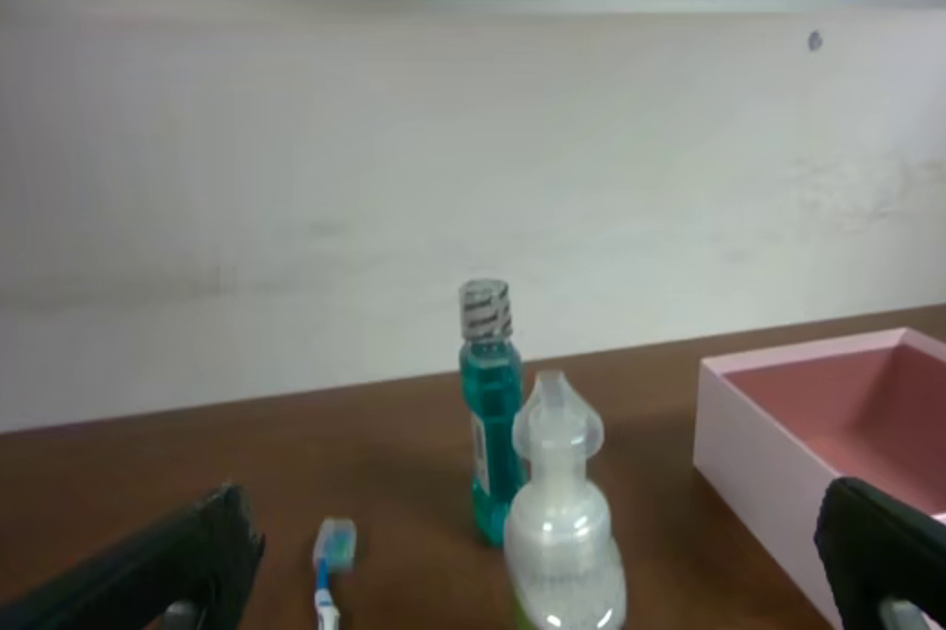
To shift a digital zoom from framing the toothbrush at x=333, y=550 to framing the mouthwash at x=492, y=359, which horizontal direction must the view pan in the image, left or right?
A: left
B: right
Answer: B
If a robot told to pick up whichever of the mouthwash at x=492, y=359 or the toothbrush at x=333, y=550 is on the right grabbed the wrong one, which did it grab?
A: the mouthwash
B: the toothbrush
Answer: B
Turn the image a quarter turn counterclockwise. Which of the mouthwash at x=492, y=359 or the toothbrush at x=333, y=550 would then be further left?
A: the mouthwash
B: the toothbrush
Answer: A
